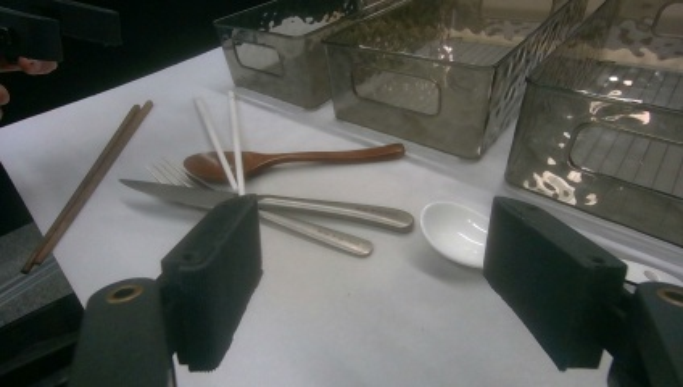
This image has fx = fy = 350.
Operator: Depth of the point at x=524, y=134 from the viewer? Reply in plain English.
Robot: I'd say 21.9 cm.
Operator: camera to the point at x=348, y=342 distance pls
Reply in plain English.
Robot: Depth: 17.8 cm.
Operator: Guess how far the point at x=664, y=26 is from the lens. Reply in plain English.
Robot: 33.8 cm.
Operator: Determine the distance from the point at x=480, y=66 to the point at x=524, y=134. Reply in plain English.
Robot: I'd say 5.2 cm.
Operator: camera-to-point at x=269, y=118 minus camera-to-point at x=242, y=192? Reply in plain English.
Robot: Something like 9.8 cm.
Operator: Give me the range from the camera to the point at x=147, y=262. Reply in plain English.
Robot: Roughly 23.5 cm from the viewpoint.
